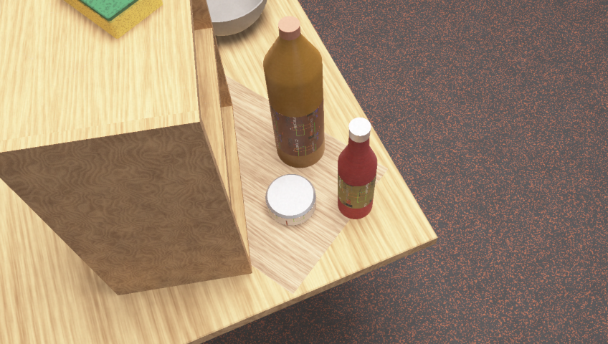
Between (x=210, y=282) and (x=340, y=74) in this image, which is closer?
(x=210, y=282)

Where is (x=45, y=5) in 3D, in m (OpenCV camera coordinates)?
(-0.298, -0.192, 0.672)

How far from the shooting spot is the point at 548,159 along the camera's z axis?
5.686 ft

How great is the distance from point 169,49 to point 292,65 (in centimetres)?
23.5

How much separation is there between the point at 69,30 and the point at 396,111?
1.319m

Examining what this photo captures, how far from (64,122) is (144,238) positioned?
23.8 centimetres

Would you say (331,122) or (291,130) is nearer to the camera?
(291,130)

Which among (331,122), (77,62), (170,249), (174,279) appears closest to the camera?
(77,62)

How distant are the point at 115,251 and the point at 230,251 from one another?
0.532ft

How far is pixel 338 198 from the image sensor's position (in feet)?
3.190

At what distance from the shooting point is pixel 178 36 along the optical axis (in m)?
0.637

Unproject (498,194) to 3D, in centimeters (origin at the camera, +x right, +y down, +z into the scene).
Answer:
(56.1, 6.5, 168.2)

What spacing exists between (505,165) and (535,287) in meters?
0.373

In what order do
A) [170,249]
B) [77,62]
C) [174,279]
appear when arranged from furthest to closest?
[174,279]
[170,249]
[77,62]

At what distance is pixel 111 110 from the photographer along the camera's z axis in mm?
590

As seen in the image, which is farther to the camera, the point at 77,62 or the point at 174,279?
the point at 174,279

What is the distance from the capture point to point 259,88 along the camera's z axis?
1.136 meters

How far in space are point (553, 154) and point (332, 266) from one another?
1.079 metres

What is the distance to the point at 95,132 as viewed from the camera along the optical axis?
1.892 feet

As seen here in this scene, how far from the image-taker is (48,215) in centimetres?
68.7

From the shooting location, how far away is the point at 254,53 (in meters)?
1.182

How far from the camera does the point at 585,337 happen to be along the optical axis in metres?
1.468

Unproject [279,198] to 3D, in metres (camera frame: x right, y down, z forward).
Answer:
(-0.041, 0.044, 0.972)
